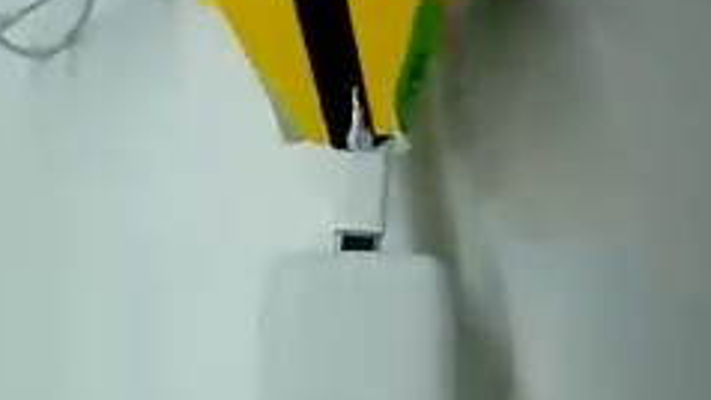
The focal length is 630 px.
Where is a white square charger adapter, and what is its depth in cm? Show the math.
Position in the image: (356, 326)
Edge pixels: (264, 364), (449, 364)
Size in the image = 449 - 264 = 185 px
Real size ≈ 3.1 cm
Distance from the camera = focal length × real size / size in the image = 630 × 3.1 / 185 = 10.6 cm
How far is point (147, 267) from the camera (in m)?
0.161
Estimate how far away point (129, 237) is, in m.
0.165
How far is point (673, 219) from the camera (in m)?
0.136
